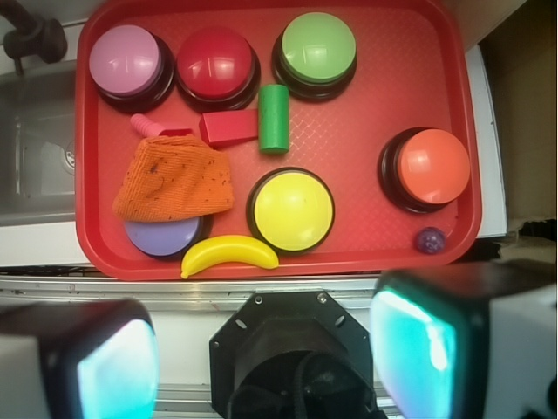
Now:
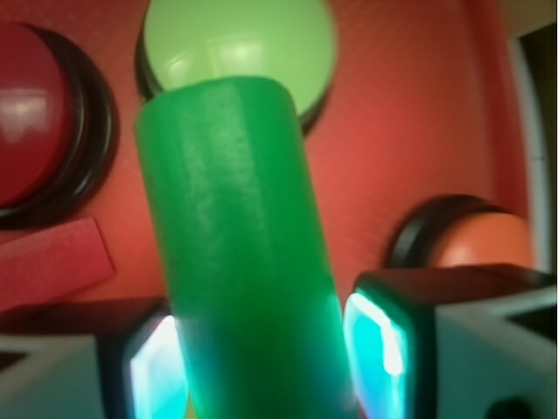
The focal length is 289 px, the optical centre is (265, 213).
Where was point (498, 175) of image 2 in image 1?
[457, 120]
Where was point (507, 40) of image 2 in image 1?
[465, 46]
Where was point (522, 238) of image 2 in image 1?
[460, 145]
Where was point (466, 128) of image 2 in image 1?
[438, 95]
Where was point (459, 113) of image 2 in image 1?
[433, 86]
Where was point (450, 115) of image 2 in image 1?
[428, 87]
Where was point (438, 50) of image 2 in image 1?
[423, 53]
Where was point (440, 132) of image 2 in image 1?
[421, 95]
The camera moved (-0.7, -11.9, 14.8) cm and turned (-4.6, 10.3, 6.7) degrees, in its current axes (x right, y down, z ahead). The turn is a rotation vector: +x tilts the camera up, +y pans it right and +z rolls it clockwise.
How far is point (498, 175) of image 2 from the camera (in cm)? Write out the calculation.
Match in image 1: (457, 120)
Lens distortion: too large to triangulate
Depth ≈ 16.4 cm
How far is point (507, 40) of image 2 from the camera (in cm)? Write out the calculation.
Match in image 1: (465, 46)
Lens distortion: too large to triangulate
Depth ≈ 15.1 cm
